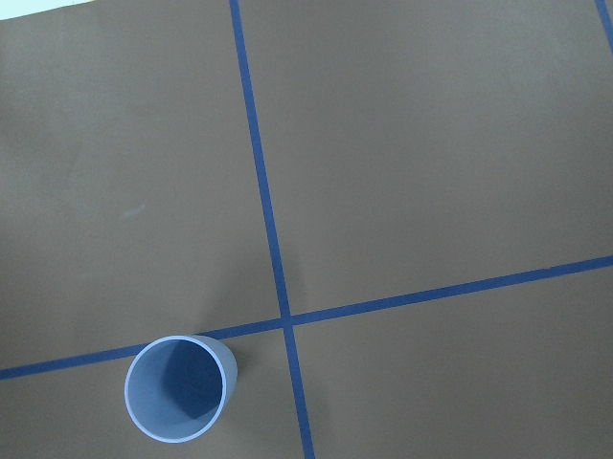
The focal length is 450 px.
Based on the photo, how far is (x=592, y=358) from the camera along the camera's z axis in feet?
1.404

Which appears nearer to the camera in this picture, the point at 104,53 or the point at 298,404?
the point at 298,404

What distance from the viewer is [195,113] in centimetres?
48.5

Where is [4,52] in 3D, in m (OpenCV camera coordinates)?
(-0.347, -0.207, 0.507)

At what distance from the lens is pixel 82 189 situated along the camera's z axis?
0.477m

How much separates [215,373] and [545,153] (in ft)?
1.324

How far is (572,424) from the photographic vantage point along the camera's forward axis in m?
0.419

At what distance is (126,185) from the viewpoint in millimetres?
476

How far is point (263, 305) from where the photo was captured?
450 mm

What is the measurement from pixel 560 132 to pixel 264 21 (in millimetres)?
340

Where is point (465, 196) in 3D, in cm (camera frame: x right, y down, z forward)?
(16.3, -3.7, 45.8)

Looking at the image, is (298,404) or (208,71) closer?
(298,404)

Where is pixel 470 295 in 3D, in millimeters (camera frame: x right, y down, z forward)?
(162, 63, 442)

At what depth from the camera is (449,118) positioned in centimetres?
47.1

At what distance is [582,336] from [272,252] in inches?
12.39

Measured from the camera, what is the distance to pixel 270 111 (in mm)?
482

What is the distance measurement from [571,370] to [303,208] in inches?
11.99

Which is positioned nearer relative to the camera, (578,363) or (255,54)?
(578,363)

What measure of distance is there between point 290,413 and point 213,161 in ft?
0.885

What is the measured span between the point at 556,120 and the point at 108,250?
1.598 ft

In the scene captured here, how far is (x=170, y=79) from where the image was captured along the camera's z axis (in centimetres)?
49.2
